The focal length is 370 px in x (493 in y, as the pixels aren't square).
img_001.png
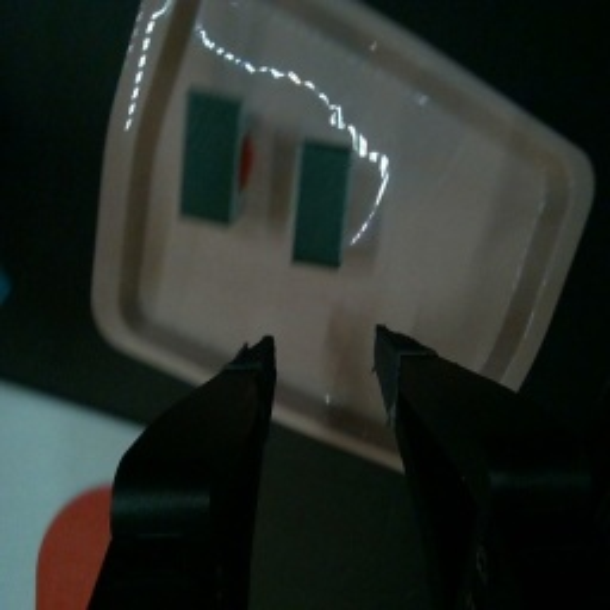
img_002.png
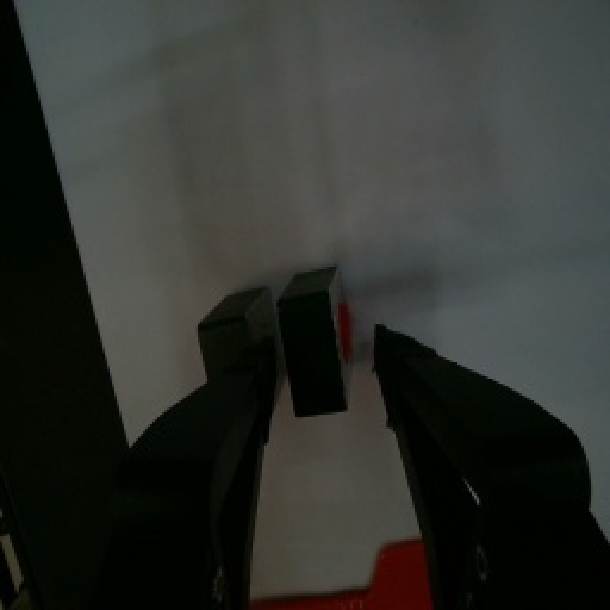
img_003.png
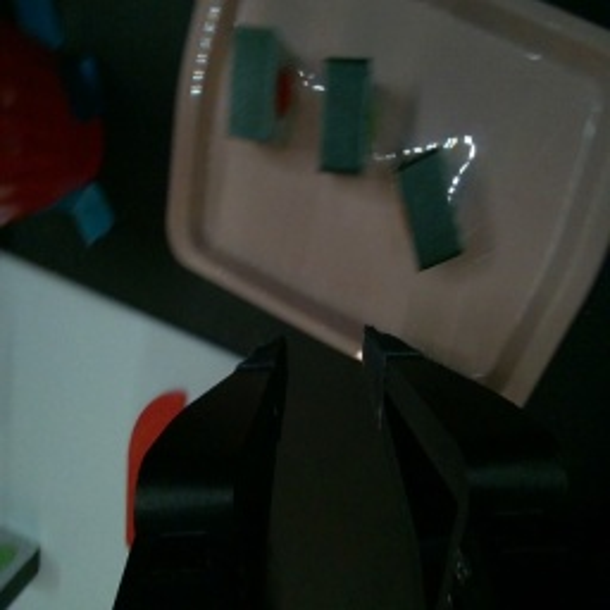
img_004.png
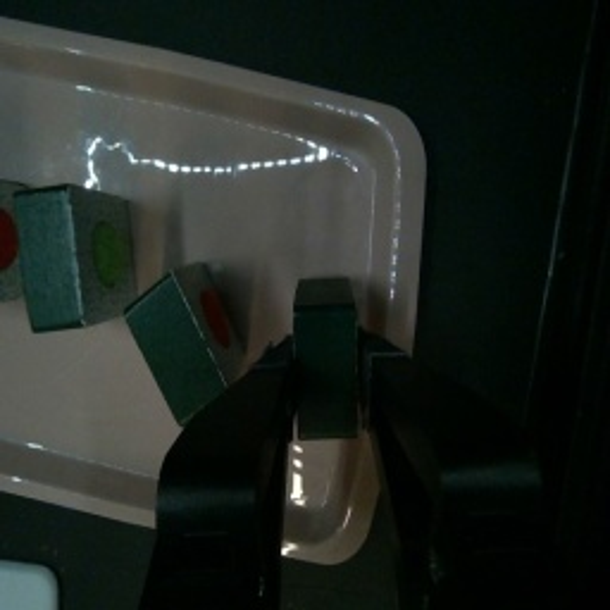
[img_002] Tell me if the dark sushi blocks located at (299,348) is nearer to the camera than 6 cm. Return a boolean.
False
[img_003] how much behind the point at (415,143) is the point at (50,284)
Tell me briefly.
6.9 cm behind.
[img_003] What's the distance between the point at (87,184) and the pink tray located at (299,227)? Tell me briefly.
Best guess: 15.0 cm.
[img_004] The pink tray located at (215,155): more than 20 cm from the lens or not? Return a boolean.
False
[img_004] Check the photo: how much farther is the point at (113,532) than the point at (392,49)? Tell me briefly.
The point at (113,532) sits 3.1 cm further back.
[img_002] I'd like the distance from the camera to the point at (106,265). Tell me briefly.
It's 18.0 cm away.
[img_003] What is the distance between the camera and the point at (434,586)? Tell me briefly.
9.7 cm from the camera.
